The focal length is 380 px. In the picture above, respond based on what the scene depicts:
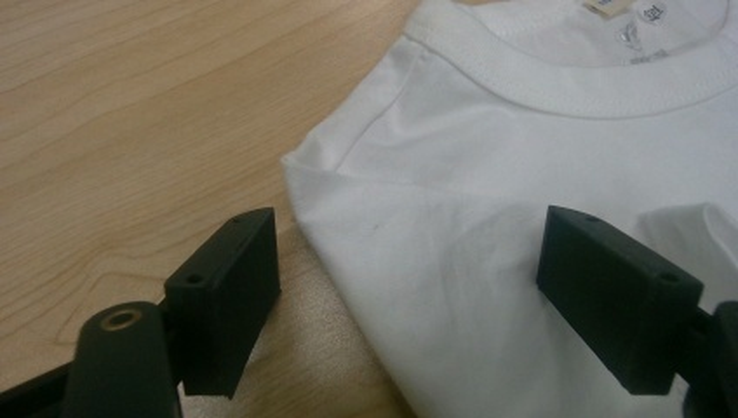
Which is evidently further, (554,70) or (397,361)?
(554,70)

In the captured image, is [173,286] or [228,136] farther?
[228,136]

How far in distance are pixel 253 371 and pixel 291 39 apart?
0.364 feet

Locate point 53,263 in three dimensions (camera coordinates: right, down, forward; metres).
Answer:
(-0.089, 0.015, 0.105)

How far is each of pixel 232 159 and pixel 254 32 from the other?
0.174 feet

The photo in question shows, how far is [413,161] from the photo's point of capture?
0.12m

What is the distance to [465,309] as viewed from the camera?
0.10 m

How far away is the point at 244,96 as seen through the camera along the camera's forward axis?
12.7 centimetres

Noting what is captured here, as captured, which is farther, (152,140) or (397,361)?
(152,140)

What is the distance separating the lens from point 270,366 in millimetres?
96

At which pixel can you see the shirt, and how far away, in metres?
[486, 175], 0.117 metres

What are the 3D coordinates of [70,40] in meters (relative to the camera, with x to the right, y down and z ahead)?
(-0.108, -0.061, 0.135)

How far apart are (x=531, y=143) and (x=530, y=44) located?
0.140ft

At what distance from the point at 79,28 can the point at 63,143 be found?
0.05 metres

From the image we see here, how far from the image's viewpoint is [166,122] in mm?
123

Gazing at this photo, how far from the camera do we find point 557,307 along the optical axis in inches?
3.31

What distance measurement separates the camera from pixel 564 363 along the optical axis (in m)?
0.10

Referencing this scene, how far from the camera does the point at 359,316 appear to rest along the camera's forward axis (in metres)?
0.10
